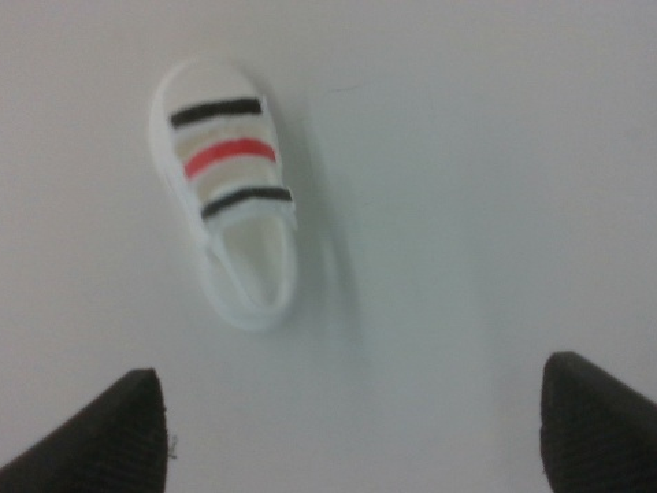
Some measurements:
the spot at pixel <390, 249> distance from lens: 0.340 meters
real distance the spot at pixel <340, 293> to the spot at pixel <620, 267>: 0.188 meters
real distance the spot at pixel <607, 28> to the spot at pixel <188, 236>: 0.281 meters
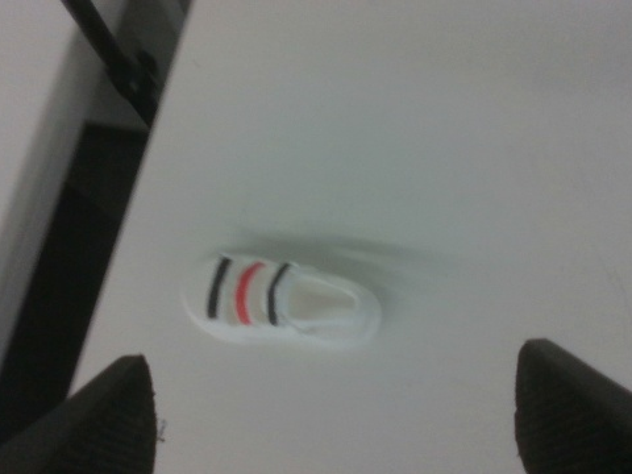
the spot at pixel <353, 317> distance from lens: 0.367 meters
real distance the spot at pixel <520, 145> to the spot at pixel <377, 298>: 0.154 meters
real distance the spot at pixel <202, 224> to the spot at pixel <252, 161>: 0.060 meters
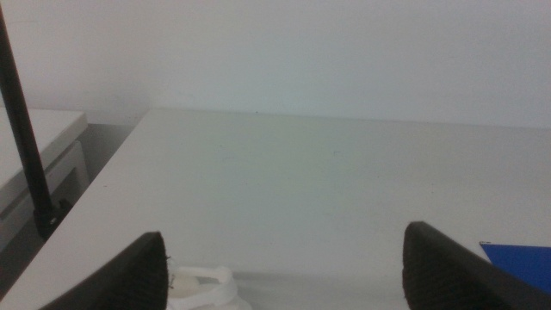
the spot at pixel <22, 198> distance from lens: 0.472 meters
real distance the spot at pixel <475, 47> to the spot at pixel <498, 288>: 0.607 meters
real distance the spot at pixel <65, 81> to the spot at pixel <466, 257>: 0.691 meters
